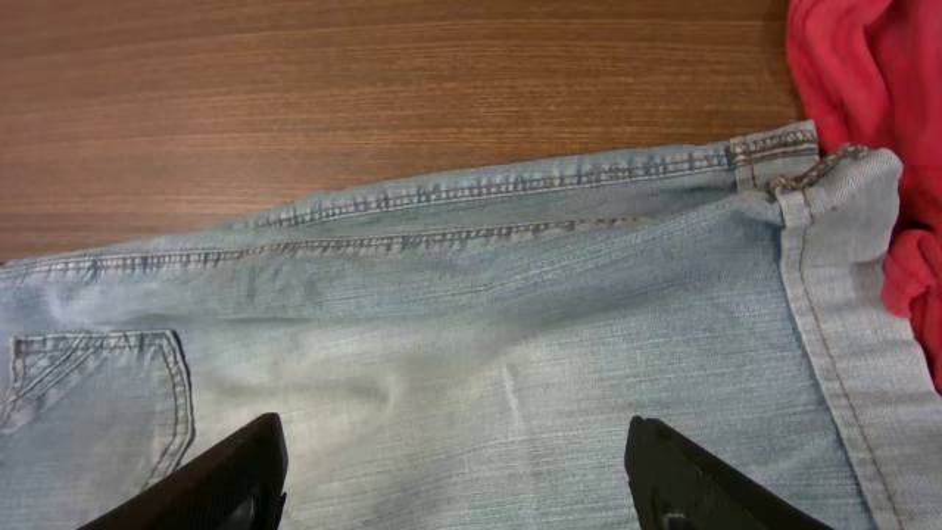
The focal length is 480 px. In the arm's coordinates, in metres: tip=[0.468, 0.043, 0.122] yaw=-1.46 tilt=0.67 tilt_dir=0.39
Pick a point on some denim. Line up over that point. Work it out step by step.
Denim: at (459, 314)
Where the gripper would land: (529, 397)
Error right in the picture: about -0.033 m
Error up in the picture: about 0.039 m
Picture right, in the arm's axes = (cos(yaw), sin(yaw)) = (cos(-1.46), sin(-1.46)) = (0.111, -0.994)
Picture up, in the arm's axes = (-sin(yaw), cos(yaw)) = (0.994, 0.111)
Move = error right * picture right + error up * picture up = -0.033 * (0.111, -0.994) + 0.039 * (0.994, 0.111) = (0.035, 0.037) m
New position = tip + move = (0.468, 0.043) + (0.035, 0.037) = (0.503, 0.080) m
Distance to move = sqrt(0.035^2 + 0.037^2) = 0.051 m
Lined up to begin with (within 0.02 m)? 0.051 >= 0.02, so no
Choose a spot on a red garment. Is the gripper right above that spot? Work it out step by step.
Red garment: at (864, 43)
Where the gripper would land: (529, 397)
Error right in the picture: about 0.148 m
Error up in the picture: about 0.149 m
Picture right, in the arm's axes = (cos(yaw), sin(yaw)) = (cos(-1.46), sin(-1.46)) = (0.111, -0.994)
Picture up, in the arm's axes = (-sin(yaw), cos(yaw)) = (0.994, 0.111)
Move = error right * picture right + error up * picture up = 0.148 * (0.111, -0.994) + 0.149 * (0.994, 0.111) = (0.165, -0.131) m
New position = tip + move = (0.468, 0.043) + (0.165, -0.131) = (0.633, -0.088) m
Distance to move = sqrt(0.165^2 + (-0.131)^2) = 0.211 m
Lined up (within 0.02 m)? 0.211 >= 0.02, so no
